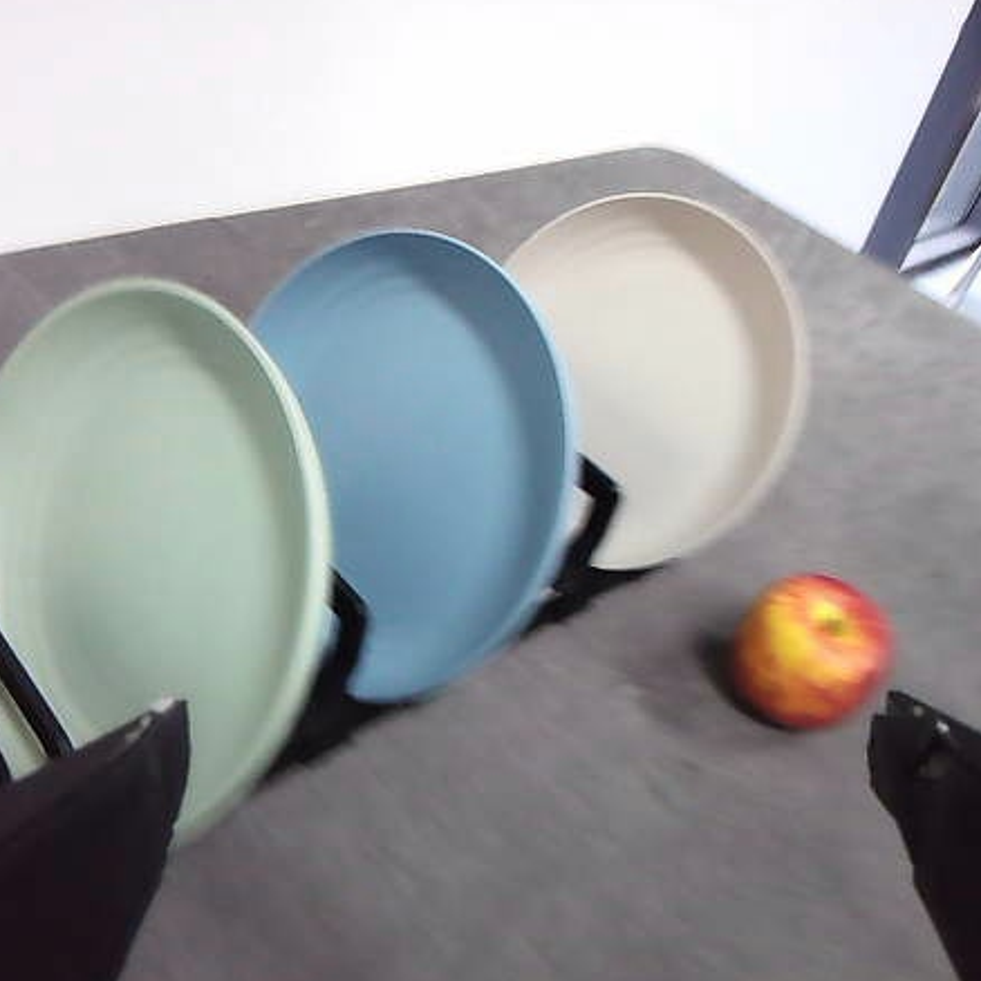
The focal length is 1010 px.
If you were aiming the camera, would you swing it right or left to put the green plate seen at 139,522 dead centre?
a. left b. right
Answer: a. left
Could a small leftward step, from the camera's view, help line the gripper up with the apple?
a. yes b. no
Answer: b. no
